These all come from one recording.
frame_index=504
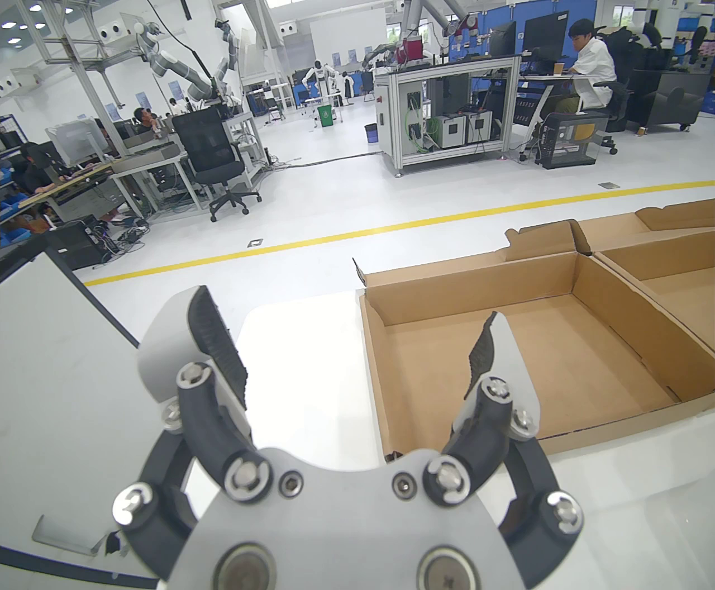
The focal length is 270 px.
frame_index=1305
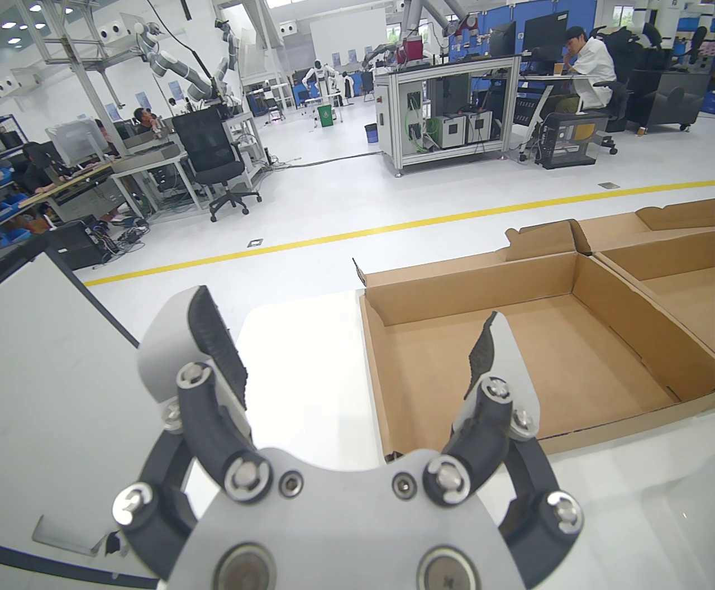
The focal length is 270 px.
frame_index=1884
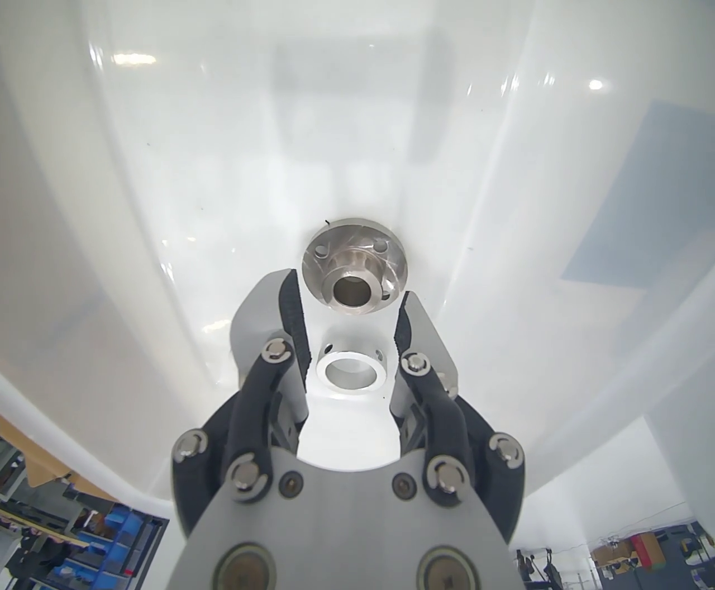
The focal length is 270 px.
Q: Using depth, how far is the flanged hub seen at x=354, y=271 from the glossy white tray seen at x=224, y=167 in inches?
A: 3 inches
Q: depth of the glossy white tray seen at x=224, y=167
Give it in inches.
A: 5 inches
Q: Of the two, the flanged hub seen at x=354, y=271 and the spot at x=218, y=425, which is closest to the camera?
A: The spot at x=218, y=425
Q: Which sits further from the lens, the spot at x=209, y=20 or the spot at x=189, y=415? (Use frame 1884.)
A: The spot at x=189, y=415
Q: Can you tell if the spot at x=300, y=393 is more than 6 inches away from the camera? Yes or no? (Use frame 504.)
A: Yes
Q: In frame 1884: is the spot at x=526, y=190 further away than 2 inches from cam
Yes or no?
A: Yes
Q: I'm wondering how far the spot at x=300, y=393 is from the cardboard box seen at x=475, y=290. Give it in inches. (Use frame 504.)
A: 11 inches
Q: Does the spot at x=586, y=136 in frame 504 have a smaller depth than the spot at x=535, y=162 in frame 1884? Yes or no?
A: No
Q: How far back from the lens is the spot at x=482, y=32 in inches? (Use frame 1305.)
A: 106 inches
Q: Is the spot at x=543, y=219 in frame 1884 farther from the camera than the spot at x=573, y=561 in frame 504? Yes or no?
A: No
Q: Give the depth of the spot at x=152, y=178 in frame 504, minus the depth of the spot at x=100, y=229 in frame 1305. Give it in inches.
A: 26 inches
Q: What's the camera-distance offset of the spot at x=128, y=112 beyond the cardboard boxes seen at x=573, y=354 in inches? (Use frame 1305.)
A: 143 inches
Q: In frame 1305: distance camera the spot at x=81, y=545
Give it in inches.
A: 13 inches
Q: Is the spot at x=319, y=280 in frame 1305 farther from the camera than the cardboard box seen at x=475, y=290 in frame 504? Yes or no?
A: Yes
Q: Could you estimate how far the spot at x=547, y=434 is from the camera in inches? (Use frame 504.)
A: 10 inches
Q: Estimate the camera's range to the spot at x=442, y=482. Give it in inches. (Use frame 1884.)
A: 2 inches
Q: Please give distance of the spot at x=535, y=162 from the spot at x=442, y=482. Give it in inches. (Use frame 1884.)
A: 5 inches
